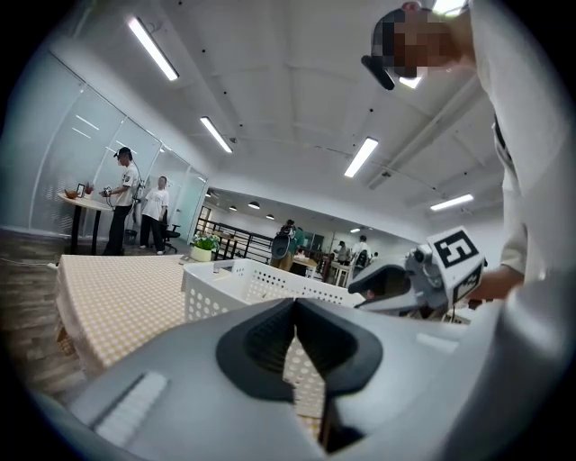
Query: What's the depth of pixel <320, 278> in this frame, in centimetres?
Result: 398.8 centimetres
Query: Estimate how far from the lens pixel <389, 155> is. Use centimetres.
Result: 258.2 centimetres
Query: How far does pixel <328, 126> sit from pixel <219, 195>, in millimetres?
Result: 5034 millimetres
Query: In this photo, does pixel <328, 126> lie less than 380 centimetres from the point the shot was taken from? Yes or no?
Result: yes
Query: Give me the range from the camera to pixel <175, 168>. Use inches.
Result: 105.7 inches
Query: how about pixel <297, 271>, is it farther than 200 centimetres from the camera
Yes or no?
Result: yes
